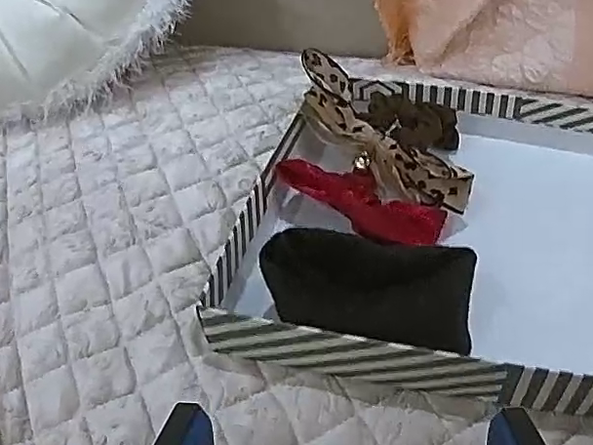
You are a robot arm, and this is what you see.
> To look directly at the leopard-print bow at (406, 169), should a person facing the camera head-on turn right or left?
left
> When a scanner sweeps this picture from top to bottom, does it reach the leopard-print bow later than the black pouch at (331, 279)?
no
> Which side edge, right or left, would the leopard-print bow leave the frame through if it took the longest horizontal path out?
left
